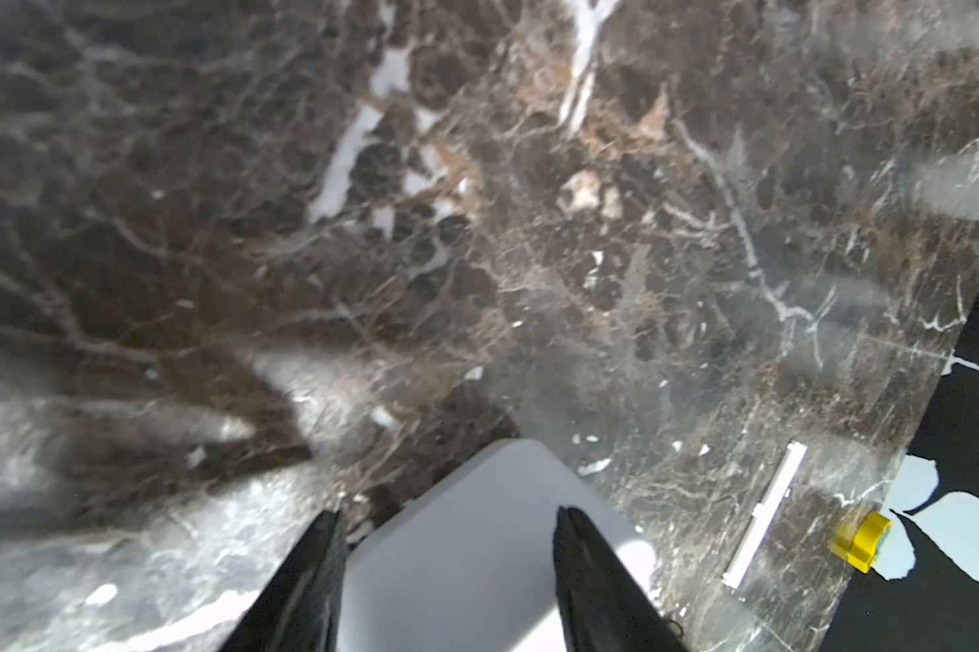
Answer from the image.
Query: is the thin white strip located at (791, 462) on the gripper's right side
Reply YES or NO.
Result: YES.
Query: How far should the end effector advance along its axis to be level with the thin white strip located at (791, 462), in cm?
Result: About 14.3 cm.
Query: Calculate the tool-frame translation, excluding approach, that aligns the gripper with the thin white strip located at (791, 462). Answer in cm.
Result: Right 22.6 cm, down 14.2 cm.
